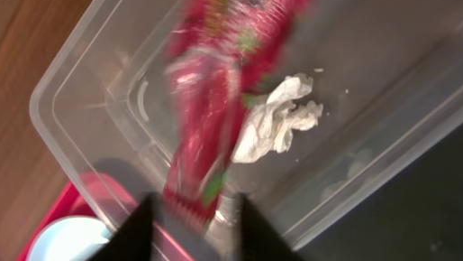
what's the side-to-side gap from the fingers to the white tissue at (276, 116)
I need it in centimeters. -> 6.0 centimeters to the right, approximately.
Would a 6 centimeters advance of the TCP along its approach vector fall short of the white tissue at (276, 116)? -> yes
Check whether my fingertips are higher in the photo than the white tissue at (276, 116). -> No.
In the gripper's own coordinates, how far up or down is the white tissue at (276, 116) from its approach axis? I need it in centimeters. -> It's 3.5 centimeters down in the gripper's frame.
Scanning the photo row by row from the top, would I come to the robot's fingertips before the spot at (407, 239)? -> Yes.
